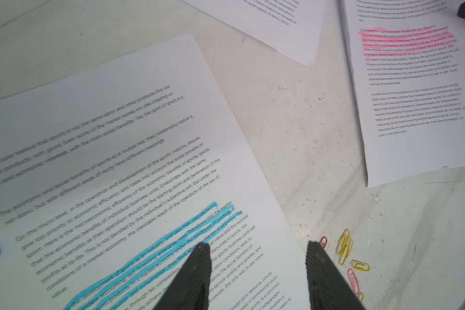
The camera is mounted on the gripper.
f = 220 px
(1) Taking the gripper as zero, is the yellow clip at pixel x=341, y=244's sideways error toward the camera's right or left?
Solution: Right
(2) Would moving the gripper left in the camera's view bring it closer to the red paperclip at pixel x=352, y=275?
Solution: No
